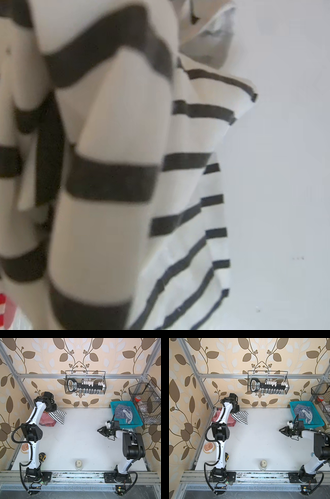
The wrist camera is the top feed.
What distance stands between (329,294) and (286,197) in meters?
0.08

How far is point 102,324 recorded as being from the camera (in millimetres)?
60

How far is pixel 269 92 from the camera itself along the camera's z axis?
270mm

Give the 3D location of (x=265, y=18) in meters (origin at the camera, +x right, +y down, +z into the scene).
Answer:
(0.067, -0.097, 0.263)

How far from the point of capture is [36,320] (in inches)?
3.01

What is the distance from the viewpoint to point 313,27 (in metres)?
0.27

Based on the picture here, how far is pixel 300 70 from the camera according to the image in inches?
10.85

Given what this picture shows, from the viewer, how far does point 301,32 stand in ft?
0.89

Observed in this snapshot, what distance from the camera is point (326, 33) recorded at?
0.28 metres

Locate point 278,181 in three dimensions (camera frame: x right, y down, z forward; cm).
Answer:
(7.6, 1.0, 28.2)

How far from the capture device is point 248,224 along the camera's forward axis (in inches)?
10.98

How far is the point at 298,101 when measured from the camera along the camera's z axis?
0.28 metres

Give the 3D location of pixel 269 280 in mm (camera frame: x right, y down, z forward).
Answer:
(70, 77, 290)

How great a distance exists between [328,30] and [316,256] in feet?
0.50
